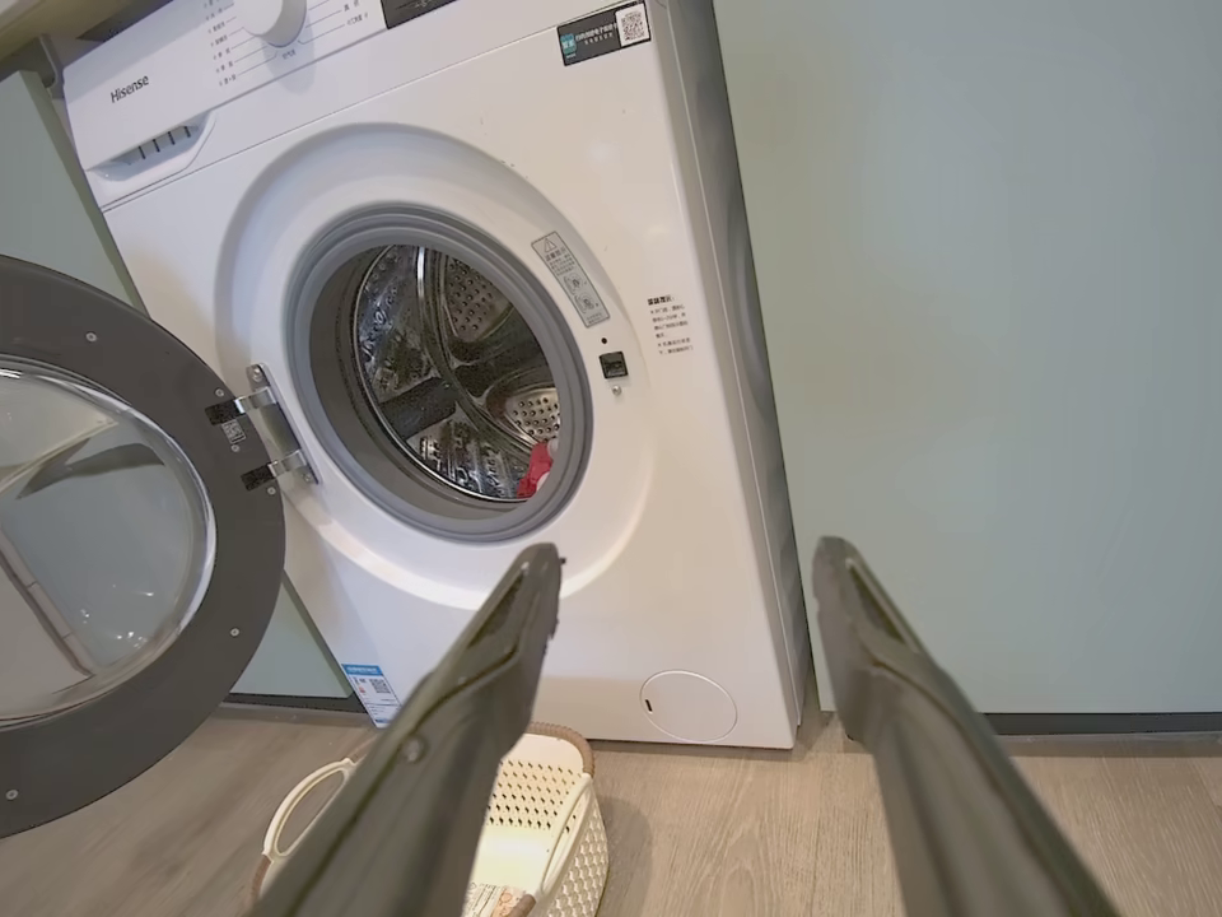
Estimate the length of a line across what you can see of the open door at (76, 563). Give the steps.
Physical size ~ 45.1 cm
Edge pixels: (76, 279), (76, 809)
Size in the image = 809 - 279 = 530 px
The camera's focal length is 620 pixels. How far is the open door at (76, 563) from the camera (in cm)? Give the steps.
Distance from the camera = focal length * physical size / size in the image = 620 * 45.1 / 530 = 52.8 cm
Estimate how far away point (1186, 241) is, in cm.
41.2
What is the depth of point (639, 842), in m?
0.657
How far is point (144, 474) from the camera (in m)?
0.555
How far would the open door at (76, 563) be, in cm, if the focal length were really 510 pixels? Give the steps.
Distance from the camera = focal length * physical size / size in the image = 510 * 45.1 / 530 = 43.4 cm
